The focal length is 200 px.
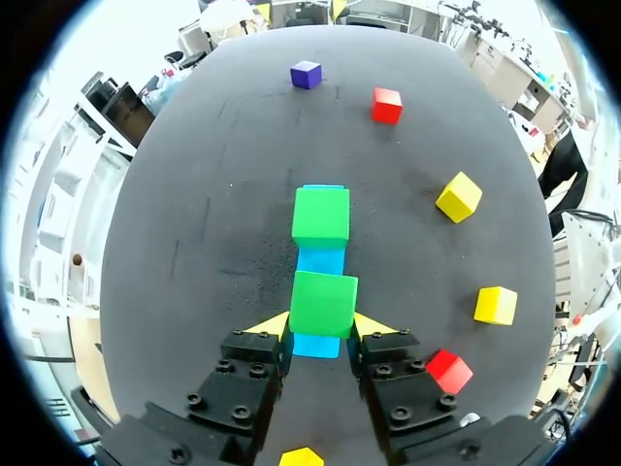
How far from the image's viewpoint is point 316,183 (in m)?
0.182

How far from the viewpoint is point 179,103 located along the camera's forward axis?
0.819ft

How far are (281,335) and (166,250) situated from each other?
0.570 ft

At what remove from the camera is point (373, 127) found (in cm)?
20.0

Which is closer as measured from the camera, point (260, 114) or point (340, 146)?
point (340, 146)

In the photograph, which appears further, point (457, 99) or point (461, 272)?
point (457, 99)

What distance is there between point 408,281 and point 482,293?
0.081 m

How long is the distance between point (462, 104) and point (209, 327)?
447mm

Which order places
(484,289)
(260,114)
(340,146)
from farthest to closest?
(260,114) > (340,146) > (484,289)

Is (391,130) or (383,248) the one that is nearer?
(383,248)

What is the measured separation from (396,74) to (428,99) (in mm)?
75

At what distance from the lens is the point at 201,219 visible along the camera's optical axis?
0.180 meters

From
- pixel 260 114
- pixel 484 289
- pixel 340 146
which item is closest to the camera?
pixel 484 289

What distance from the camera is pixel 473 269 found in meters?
0.153

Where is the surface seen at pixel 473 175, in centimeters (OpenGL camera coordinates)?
(17.9, 7.2, -17.9)

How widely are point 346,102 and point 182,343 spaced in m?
0.327

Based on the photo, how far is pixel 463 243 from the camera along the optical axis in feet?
0.526

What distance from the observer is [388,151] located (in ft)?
0.622

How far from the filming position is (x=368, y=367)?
0.216ft

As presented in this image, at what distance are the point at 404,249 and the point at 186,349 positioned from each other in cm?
22.4

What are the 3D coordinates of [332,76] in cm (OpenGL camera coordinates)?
(1.8, 23.9, -23.4)

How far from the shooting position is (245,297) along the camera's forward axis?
15.8 centimetres

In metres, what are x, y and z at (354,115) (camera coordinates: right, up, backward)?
(0.041, 0.143, -0.206)
